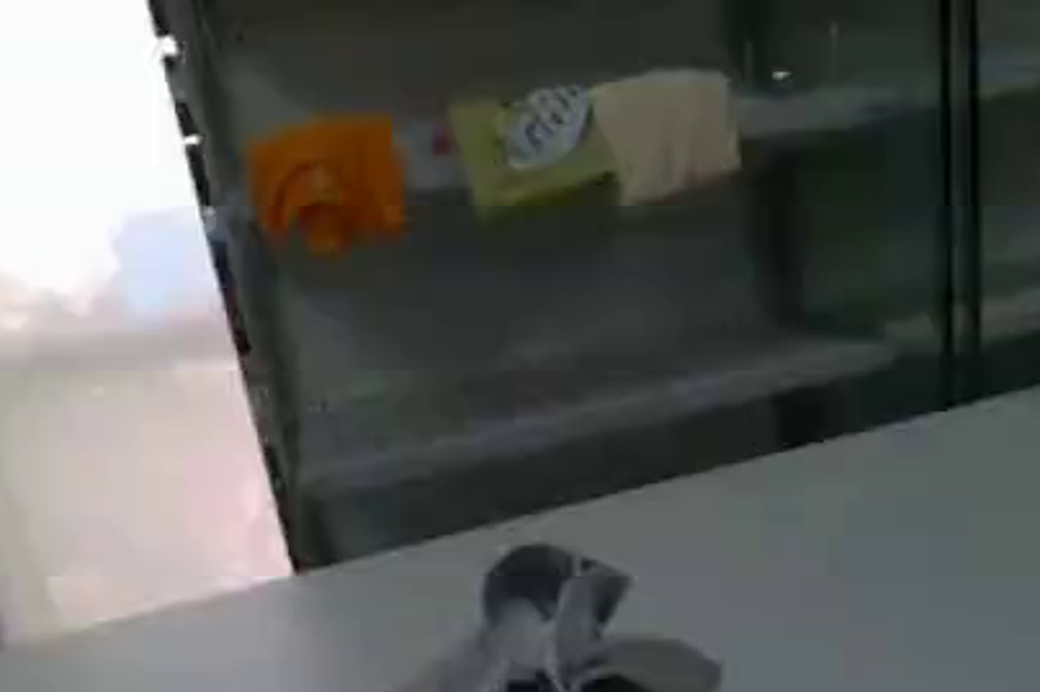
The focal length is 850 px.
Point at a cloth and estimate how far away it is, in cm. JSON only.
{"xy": [665, 122], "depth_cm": 111.2}
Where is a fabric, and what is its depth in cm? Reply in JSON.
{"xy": [505, 186], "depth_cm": 106.7}
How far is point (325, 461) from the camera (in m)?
1.155
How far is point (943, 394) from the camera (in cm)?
122.1
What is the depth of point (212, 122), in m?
1.347
